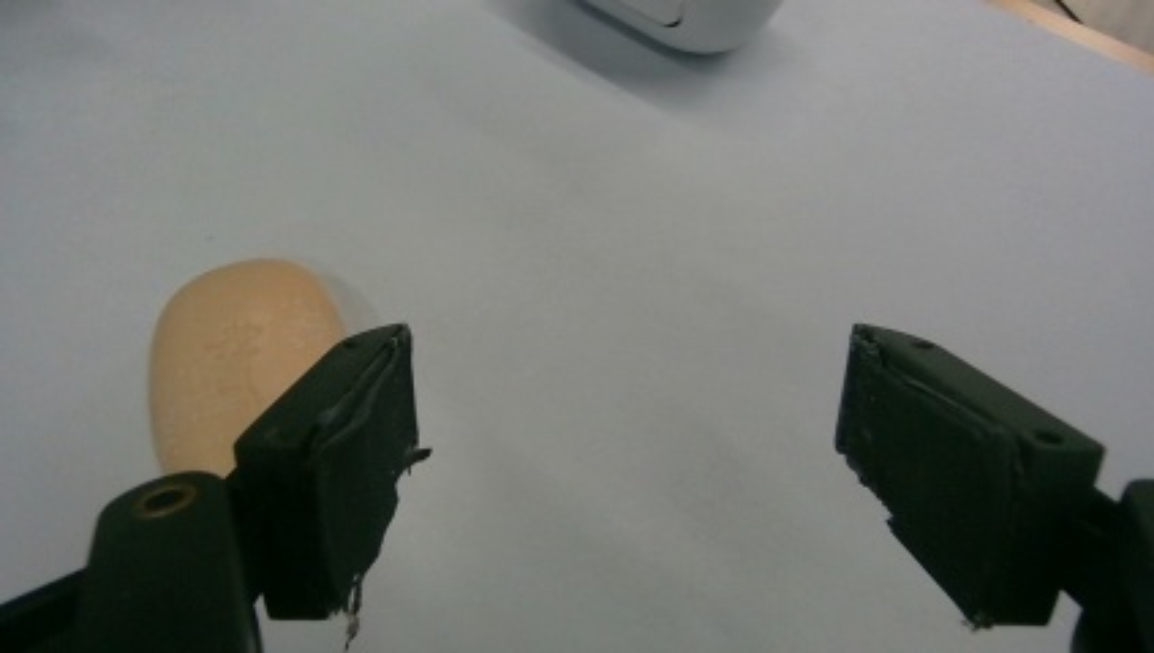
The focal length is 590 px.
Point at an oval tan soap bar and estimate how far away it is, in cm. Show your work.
Location: (251, 325)
Opposite edges: (154, 439), (300, 267)
Span in pixels = √((300 − 154)² + (439 − 267)²) = 226 px
True span ≈ 6.6 cm
Distance = focal length × true span / span in pixels = 590 × 6.6 / 226 = 17.2 cm
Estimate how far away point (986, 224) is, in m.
0.248
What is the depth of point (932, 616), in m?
0.176
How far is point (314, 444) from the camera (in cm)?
6.6
